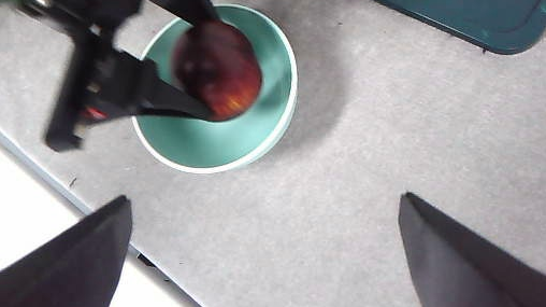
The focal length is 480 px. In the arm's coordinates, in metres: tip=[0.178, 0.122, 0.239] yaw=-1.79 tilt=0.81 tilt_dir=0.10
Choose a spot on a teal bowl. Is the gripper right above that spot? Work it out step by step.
Teal bowl: at (194, 145)
Spot straight below the gripper: (371, 260)
Error right in the image ≈ -0.119 m
Error up in the image ≈ 0.079 m
Image right, in the arm's axes = (cos(yaw), sin(yaw)) = (cos(-1.79), sin(-1.79)) = (-0.217, -0.976)
Image up, in the arm's axes = (-sin(yaw), cos(yaw)) = (0.976, -0.217)
Move = error right × image right + error up × image up = -0.119 × (-0.217, -0.976) + 0.079 × (0.976, -0.217) = (0.103, 0.099) m
New position = tip + move = (0.178, 0.122) + (0.103, 0.099) = (0.281, 0.221) m
Length of the move = √(0.103² + 0.099²) = 0.143 m
Lined up (within 0.02 m)? 0.143 ≥ 0.02, so no
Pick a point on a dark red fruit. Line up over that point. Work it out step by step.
Dark red fruit: at (215, 65)
Spot straight below the gripper: (371, 260)
Error right in the image ≈ -0.073 m
Error up in the image ≈ 0.106 m
Image right, in the arm's axes = (cos(yaw), sin(yaw)) = (cos(-1.79), sin(-1.79)) = (-0.217, -0.976)
Image up, in the arm's axes = (-sin(yaw), cos(yaw)) = (0.976, -0.217)
Move = error right × image right + error up × image up = -0.073 × (-0.217, -0.976) + 0.106 × (0.976, -0.217) = (0.119, 0.048) m
New position = tip + move = (0.178, 0.122) + (0.119, 0.048) = (0.297, 0.170) m
Length of the move = √(0.119² + 0.048²) = 0.128 m
Lined up already (within 0.02 m)? 0.128 ≥ 0.02, so no
